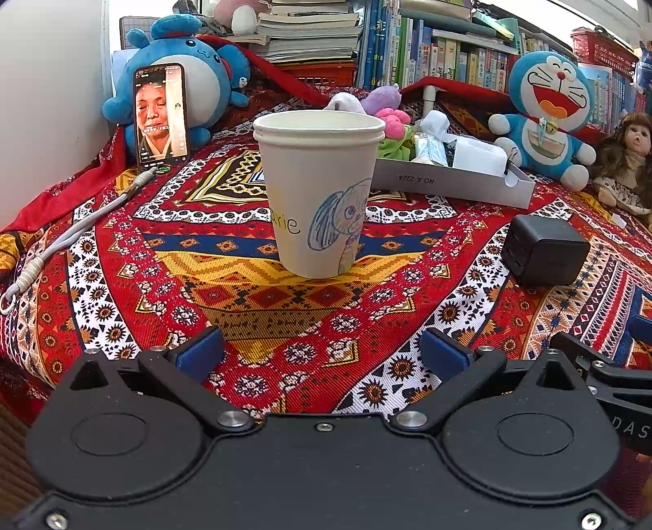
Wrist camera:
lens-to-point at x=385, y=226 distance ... 25.2 cm
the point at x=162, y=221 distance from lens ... 25.1 cm
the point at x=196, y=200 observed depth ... 28.5 cm
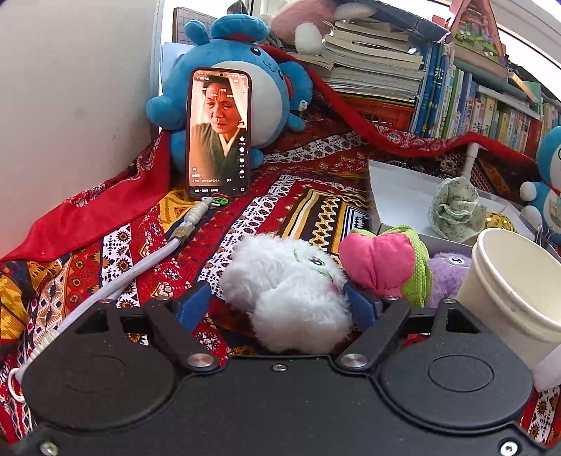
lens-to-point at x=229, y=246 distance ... 22.9 cm
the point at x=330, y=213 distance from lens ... 28.7 cm
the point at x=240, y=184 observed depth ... 31.8 cm
